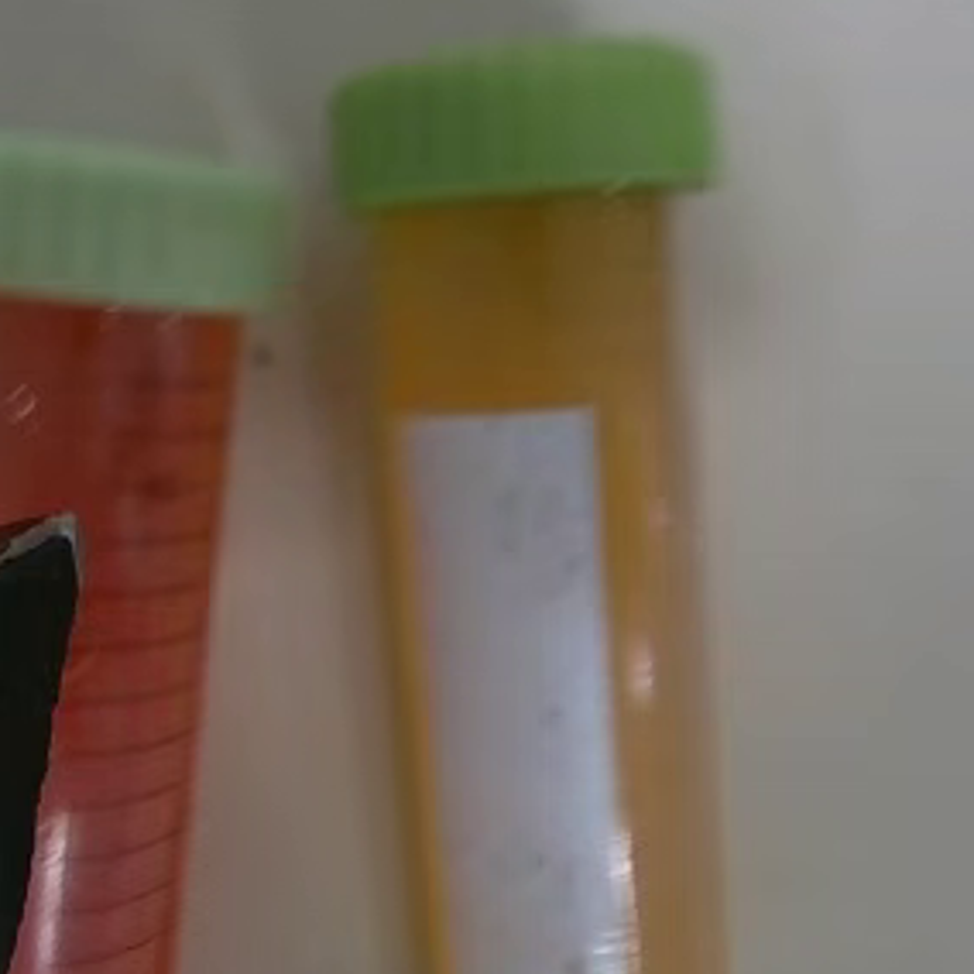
[request] So how far away from us is the light-green cap @ (87,224) in this picture? In inches, please.
[reply] around 4.5 inches
[request] wondering how long the green cap @ (526,125) is
In inches, please.
[reply] around 1.3 inches
[request] The green cap @ (526,125): how wide? In inches, please.
[reply] around 0.5 inches
